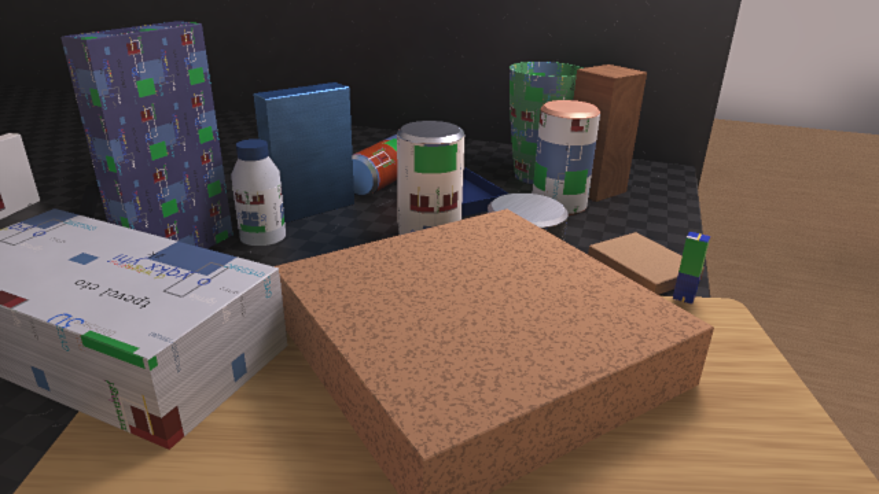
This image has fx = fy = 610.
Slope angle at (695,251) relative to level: 89°
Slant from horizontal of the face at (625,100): 90°
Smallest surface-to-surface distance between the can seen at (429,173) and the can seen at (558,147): 11.9cm
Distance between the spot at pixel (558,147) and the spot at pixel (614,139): 9.5cm
